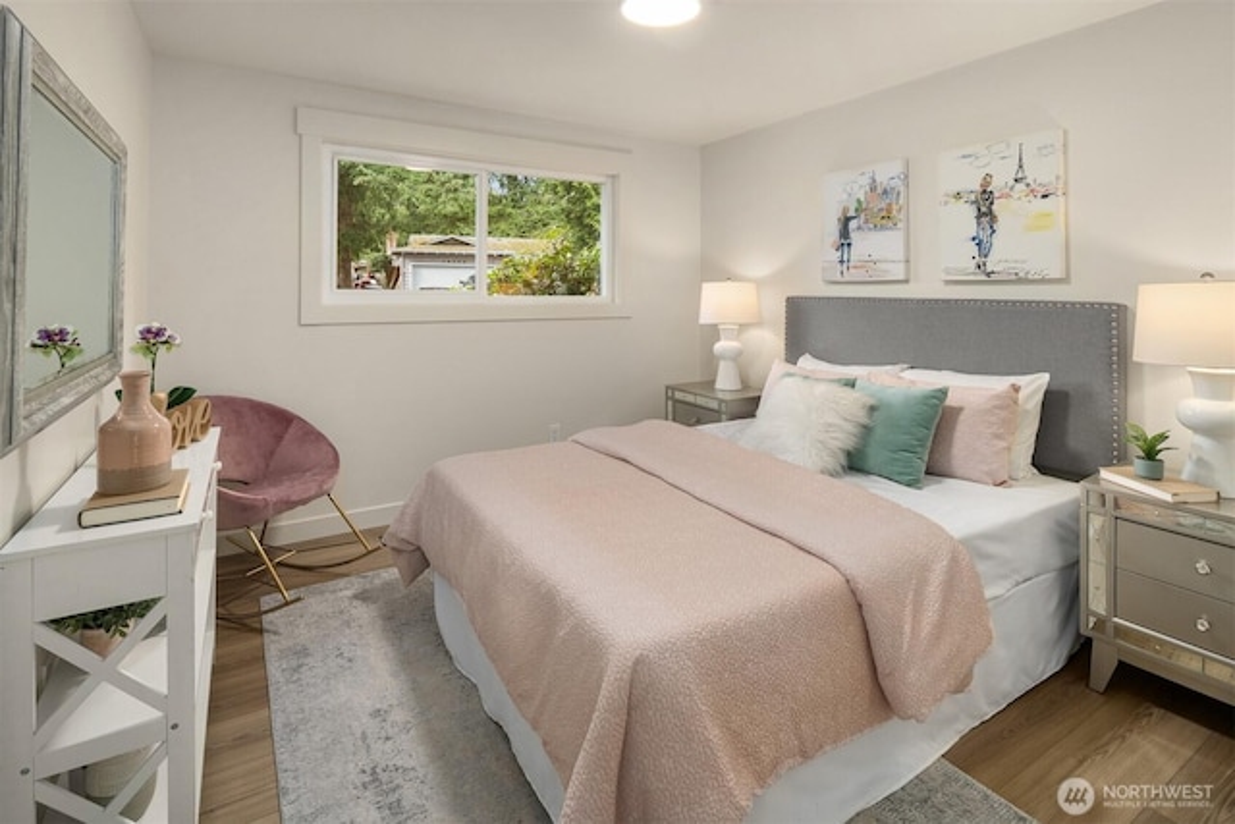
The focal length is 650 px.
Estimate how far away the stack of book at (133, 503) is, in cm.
138.9
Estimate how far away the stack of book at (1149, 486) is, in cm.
200.8
